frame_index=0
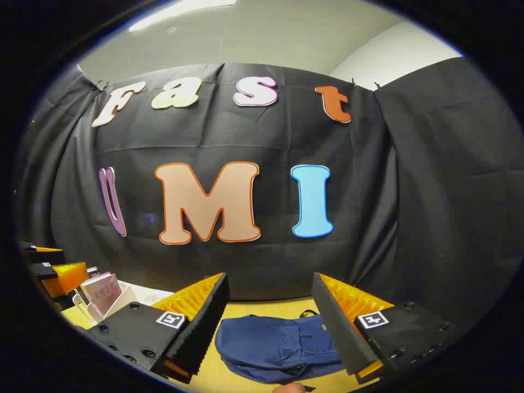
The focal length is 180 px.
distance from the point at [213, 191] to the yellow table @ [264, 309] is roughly 58 cm
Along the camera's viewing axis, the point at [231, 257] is 60 cm out.
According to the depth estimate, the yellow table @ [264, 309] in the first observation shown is 59 cm from the camera.
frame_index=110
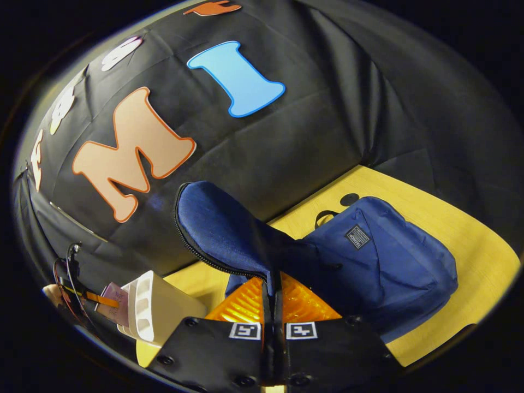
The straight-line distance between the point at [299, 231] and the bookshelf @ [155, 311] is 44 cm.
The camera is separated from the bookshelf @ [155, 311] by 23 cm.
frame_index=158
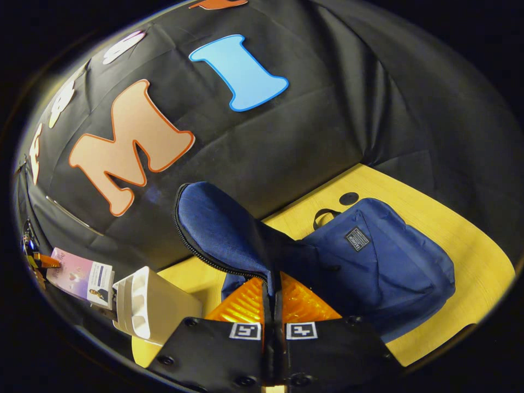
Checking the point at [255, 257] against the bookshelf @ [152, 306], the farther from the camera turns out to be the bookshelf @ [152, 306].
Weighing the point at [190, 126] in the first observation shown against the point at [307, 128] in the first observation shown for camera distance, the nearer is the point at [190, 126] in the first observation shown.
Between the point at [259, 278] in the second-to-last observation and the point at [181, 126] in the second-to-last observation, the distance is 45 cm.
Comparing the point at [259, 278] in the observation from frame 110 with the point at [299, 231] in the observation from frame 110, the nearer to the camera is the point at [259, 278] in the observation from frame 110.
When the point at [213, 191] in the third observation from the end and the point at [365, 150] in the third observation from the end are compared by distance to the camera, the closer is the point at [213, 191] in the third observation from the end.
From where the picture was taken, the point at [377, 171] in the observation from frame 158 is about 48 cm away.
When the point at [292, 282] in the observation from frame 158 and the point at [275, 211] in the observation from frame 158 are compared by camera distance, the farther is the point at [275, 211] in the observation from frame 158.
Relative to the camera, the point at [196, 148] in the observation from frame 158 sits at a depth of 42 cm.
